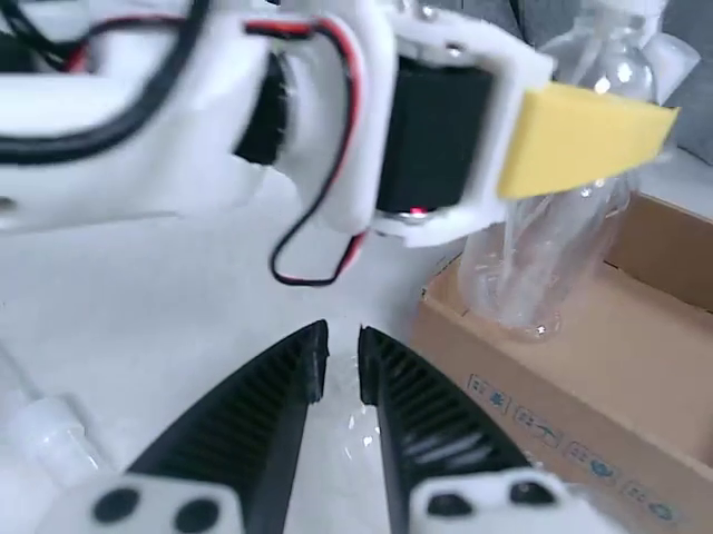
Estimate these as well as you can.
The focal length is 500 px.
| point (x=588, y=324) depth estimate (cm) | 28.1 |
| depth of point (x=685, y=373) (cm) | 26.0 |
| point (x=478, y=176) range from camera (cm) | 11.0 |
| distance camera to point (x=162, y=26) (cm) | 9.2 |
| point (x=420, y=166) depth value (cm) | 10.5 |
